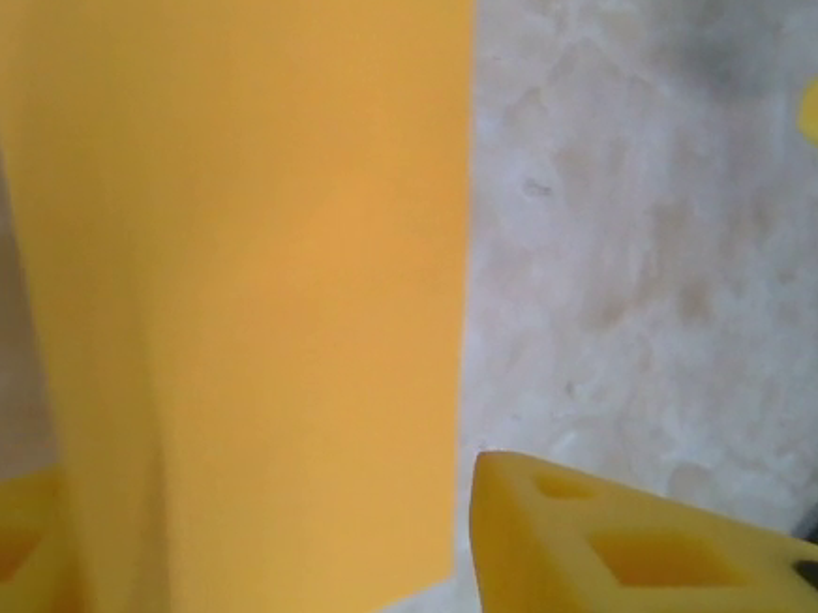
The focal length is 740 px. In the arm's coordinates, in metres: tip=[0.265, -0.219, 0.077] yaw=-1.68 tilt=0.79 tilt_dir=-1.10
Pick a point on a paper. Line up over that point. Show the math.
Paper: pixel (224, 12)
Spot straight below the gripper: (110, 378)
Error right in the picture ≈ 0.025 m
Error up in the picture ≈ 0.072 m
Picture right, in the arm's axes = (cos(yaw), sin(yaw)) = (cos(-1.68), sin(-1.68)) = (-0.109, -0.994)
Picture up, in the arm's axes = (-sin(yaw), cos(yaw)) = (0.994, -0.109)
Move = error right · picture right + error up · picture up = 0.025 · (-0.109, -0.994) + 0.072 · (0.994, -0.109) = (0.069, -0.033) m
Goal = tip + move = (0.265, -0.219) + (0.069, -0.033) = (0.334, -0.252) m
Distance to move = √(0.069² + (-0.033)²) = 0.076 m
Lined up before the move (within 0.02 m)? 0.076 ≥ 0.02, so no
